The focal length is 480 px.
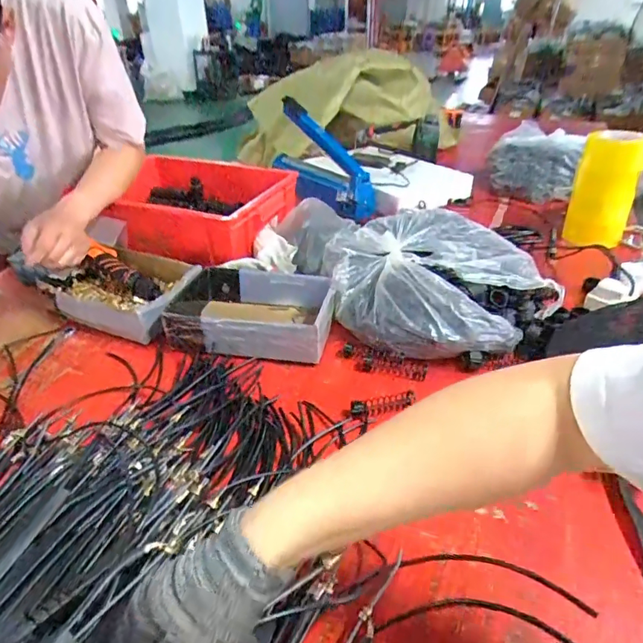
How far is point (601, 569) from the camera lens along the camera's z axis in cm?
44.1

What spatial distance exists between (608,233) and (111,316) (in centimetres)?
103.8

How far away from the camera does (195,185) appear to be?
3.618 ft

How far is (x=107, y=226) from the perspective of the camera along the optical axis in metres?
0.948

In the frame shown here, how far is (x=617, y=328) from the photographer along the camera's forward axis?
0.713m

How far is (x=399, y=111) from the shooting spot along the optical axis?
4.919 feet

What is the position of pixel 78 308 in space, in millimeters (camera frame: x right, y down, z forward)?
(-400, -21, 781)

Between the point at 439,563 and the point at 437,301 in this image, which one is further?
the point at 437,301

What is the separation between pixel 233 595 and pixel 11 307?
0.820 m

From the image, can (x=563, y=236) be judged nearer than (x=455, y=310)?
No

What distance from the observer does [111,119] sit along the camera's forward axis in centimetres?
91.5

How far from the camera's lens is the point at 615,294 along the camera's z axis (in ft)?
2.581

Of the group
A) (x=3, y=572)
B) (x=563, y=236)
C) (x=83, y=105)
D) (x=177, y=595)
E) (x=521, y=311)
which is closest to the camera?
(x=177, y=595)

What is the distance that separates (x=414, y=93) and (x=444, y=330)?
1250mm

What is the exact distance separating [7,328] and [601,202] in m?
1.171

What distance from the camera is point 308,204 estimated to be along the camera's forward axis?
3.383 ft

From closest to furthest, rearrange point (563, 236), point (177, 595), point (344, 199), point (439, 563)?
1. point (177, 595)
2. point (439, 563)
3. point (563, 236)
4. point (344, 199)

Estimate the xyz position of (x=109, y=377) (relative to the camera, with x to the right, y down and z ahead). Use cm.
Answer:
(-31.5, 8.4, 70.5)

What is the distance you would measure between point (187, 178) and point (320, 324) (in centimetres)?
66.8

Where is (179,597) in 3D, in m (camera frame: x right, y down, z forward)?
(-0.076, 0.148, 0.255)

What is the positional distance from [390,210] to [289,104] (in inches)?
17.44

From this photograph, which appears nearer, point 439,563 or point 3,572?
point 3,572

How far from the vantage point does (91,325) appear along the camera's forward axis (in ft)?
2.627
